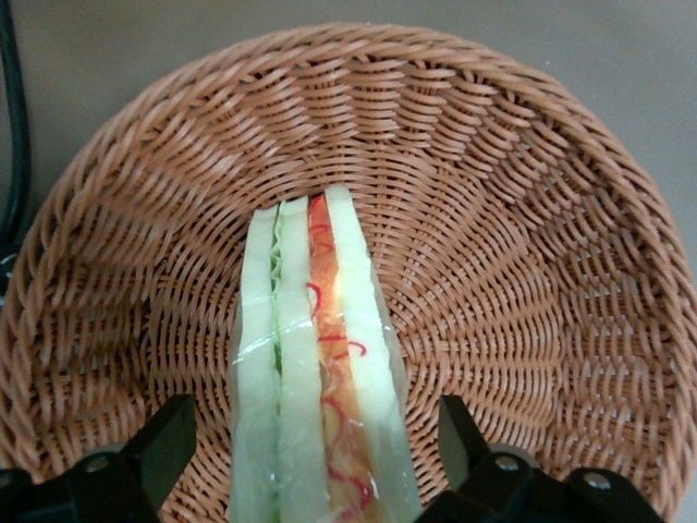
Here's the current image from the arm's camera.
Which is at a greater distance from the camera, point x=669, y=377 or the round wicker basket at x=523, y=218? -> Farther: the round wicker basket at x=523, y=218
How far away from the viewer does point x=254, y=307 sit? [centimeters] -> Around 15 centimeters.
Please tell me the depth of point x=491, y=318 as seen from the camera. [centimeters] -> About 21 centimeters from the camera.
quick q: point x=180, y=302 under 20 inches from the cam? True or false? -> True
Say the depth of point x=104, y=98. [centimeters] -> I'd say 22 centimeters.
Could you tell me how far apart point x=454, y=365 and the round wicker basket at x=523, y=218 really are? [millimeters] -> The distance is about 84 millimeters.
